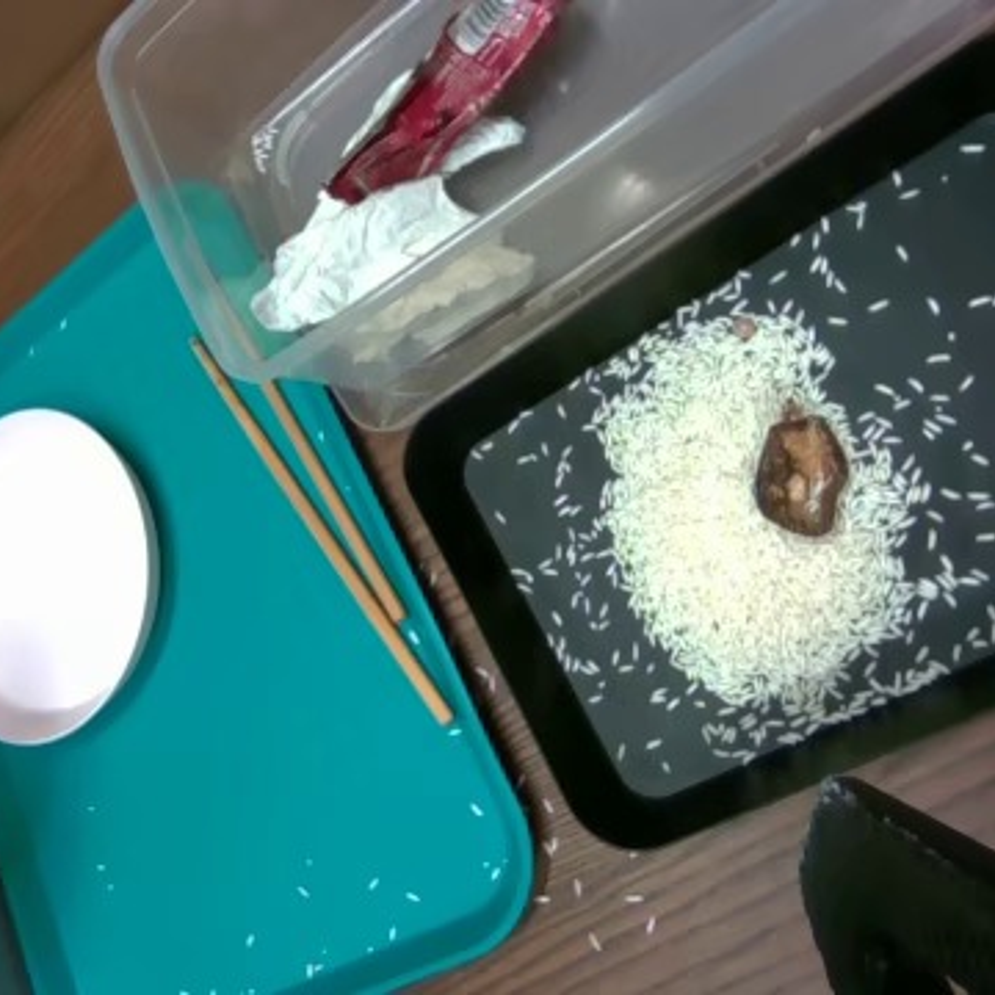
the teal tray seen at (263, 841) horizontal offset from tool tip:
left 0.053 metres
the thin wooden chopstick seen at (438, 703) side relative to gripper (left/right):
right
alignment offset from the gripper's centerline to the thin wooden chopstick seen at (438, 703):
right 0.028 metres / down 0.175 metres
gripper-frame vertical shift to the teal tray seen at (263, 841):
down 0.261 metres
